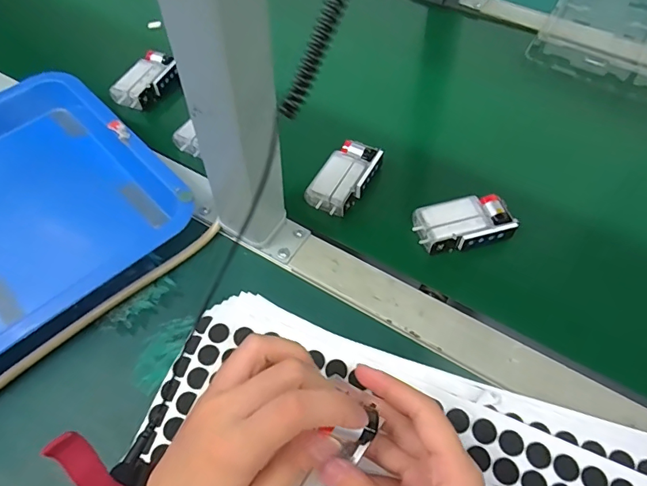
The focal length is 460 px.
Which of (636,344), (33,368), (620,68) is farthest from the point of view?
(636,344)

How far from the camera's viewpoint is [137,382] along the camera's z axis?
33.2 cm

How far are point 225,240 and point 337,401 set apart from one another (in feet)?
0.74

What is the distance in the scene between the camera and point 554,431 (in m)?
0.29

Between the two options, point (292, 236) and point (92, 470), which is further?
point (292, 236)

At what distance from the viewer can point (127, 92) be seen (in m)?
0.48

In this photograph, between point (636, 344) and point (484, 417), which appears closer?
point (484, 417)

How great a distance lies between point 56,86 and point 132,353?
0.29 meters

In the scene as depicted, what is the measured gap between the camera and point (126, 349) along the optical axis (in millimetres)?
344

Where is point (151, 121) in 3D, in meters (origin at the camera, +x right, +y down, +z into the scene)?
(-0.190, -0.134, 0.501)

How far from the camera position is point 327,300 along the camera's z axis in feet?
1.21

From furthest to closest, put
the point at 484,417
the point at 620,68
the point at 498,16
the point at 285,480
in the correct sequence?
the point at 498,16 → the point at 620,68 → the point at 484,417 → the point at 285,480

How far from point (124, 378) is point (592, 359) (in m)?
0.85

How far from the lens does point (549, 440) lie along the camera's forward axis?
28.3cm

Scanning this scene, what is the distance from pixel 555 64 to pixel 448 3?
0.17 meters

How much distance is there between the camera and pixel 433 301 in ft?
1.19

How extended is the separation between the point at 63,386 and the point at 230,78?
254mm

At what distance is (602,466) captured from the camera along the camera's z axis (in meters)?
0.28

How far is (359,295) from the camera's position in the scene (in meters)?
0.37

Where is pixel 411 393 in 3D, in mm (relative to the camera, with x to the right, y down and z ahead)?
(47, 80, 243)

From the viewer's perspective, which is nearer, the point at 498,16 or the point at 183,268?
the point at 183,268

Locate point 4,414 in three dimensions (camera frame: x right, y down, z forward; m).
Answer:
(-0.224, 0.121, 0.320)

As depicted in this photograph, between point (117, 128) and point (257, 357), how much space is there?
299 millimetres
